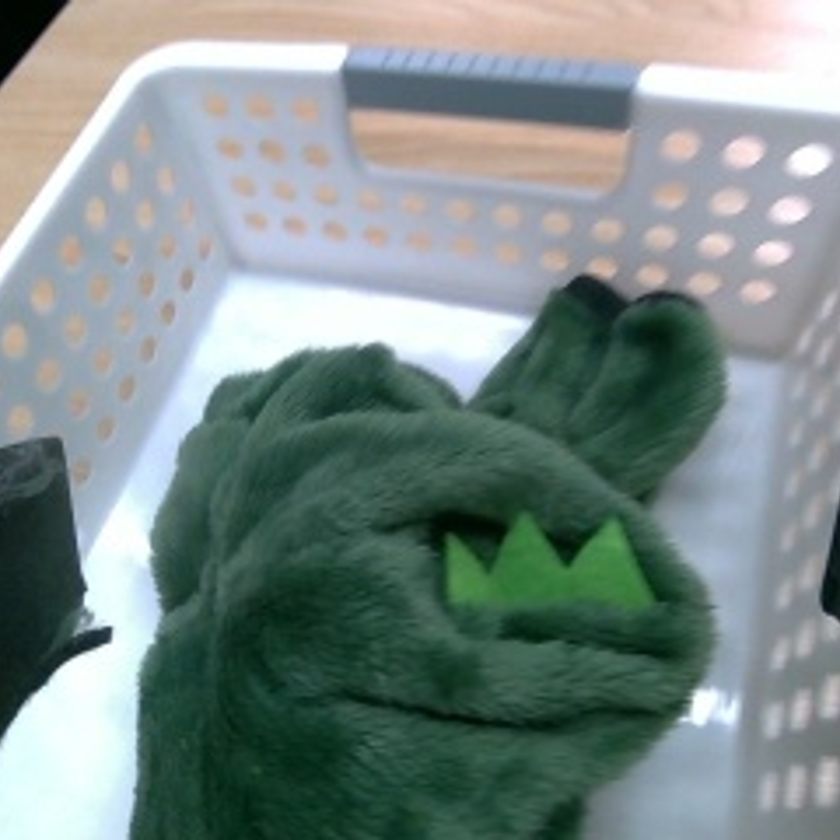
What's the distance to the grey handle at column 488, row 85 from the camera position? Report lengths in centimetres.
around 19.6 centimetres
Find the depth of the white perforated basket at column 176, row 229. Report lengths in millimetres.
around 244 millimetres
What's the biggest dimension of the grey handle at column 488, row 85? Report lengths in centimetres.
around 7.6 centimetres
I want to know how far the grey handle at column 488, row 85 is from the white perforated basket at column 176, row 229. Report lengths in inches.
around 4.3 inches
